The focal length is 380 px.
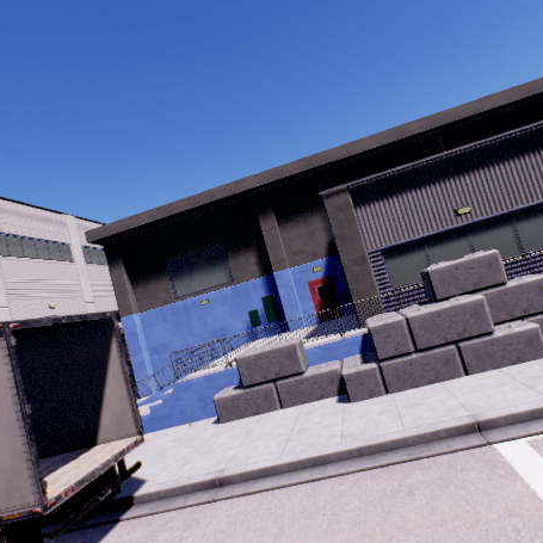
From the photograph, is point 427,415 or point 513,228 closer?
point 427,415

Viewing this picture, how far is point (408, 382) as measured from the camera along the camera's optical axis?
9.52 m

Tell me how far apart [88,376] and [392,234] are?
10.2 m

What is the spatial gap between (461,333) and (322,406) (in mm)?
4072

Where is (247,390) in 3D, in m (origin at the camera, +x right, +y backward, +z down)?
(-0.68, -11.43, 3.57)

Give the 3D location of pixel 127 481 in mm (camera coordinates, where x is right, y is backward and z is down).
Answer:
(-3283, -8903, 4818)

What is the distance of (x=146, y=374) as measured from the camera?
23.6 metres

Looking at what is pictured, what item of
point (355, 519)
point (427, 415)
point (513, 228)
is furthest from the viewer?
point (513, 228)

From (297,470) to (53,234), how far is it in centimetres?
2958

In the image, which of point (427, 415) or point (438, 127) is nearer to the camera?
point (427, 415)

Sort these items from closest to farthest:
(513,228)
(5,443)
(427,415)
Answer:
(5,443)
(427,415)
(513,228)

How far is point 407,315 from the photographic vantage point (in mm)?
9632

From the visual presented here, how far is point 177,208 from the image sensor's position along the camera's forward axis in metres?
23.0

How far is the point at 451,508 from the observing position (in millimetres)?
4888

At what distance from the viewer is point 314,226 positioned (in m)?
22.0

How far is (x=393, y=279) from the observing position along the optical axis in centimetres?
1338

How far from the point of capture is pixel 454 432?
667 centimetres

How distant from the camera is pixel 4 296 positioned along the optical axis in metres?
24.4

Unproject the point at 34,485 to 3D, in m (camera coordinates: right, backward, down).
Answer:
(-3.44, -5.72, 3.11)

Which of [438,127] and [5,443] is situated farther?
[438,127]

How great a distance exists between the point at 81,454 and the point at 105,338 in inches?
94.1

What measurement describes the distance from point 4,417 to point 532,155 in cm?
1560

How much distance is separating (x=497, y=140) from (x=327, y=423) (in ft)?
36.0
